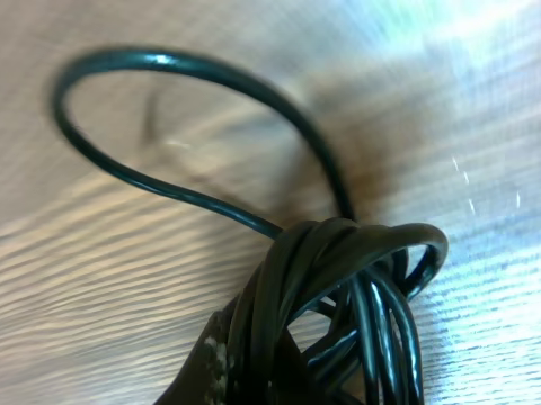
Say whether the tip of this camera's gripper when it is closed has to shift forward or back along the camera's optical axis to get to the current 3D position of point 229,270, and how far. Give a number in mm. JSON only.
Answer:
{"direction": "forward", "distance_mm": 56}

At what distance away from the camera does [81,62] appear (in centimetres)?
14.3

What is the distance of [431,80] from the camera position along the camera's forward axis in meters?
0.116

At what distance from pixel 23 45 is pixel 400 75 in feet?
0.495

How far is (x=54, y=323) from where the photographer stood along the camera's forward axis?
0.612ft

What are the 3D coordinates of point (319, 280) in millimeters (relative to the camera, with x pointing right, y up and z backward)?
(12, -20, -93)

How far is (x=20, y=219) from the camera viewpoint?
0.570ft

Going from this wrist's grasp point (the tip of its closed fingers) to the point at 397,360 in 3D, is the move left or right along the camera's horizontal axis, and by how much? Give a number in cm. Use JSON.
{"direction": "right", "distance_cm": 4.2}

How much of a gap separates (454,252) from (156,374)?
5.75 inches

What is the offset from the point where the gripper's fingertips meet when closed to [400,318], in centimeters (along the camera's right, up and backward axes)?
(4.3, 0.0, -1.4)

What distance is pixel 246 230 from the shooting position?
0.475ft

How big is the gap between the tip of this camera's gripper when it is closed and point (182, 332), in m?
0.084

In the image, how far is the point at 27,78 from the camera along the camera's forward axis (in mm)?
152

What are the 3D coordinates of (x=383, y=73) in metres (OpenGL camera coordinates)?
(0.036, 0.041, -0.118)

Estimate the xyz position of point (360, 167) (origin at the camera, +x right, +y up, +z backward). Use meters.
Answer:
(0.031, 0.012, -0.128)

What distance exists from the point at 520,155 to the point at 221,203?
0.330 ft

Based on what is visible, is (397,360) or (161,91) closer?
(397,360)

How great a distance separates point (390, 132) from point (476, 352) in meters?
0.086

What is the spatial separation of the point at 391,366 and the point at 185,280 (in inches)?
3.54

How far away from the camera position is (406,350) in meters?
0.112

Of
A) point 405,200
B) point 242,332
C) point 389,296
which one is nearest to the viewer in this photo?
point 242,332

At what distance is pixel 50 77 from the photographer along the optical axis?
0.488ft

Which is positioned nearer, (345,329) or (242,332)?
(242,332)

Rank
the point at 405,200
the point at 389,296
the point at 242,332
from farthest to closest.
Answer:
1. the point at 405,200
2. the point at 389,296
3. the point at 242,332

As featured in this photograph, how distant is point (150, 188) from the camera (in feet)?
0.491

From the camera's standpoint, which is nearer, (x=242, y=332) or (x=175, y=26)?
(x=242, y=332)

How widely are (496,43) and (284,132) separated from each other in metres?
0.068
